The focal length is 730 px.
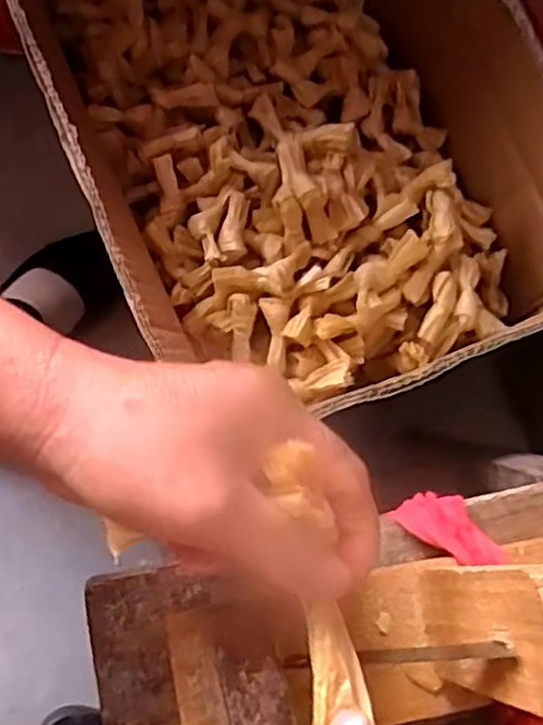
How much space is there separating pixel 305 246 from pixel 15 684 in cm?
45.5

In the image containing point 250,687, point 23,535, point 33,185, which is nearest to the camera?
point 250,687

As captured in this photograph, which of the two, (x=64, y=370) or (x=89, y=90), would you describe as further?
(x=89, y=90)

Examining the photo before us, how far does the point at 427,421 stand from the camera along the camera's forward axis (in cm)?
71.1

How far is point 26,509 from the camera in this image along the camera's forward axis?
65.4cm

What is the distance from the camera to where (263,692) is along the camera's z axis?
28.6 centimetres

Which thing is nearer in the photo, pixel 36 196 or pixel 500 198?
pixel 500 198

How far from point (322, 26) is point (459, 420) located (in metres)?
0.369

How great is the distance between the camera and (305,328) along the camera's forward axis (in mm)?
515

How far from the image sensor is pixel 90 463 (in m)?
0.227

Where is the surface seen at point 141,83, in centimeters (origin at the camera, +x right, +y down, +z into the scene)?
(-11.3, -23.9, 62.2)

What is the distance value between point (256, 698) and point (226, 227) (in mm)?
338

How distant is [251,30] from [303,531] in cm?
51.9

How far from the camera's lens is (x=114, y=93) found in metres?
0.618

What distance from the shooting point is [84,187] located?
44.7 cm

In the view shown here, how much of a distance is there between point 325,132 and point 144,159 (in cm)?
13.6

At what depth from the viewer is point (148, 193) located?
58.0cm

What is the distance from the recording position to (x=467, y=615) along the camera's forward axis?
27.0cm

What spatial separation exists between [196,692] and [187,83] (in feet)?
1.554

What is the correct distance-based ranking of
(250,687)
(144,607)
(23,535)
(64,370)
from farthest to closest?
(23,535)
(144,607)
(250,687)
(64,370)

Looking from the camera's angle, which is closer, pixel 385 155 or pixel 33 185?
pixel 385 155

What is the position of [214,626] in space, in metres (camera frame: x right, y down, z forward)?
(-0.024, 0.108, 0.299)

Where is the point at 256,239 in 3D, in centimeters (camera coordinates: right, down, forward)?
(-1.3, -9.1, 54.7)
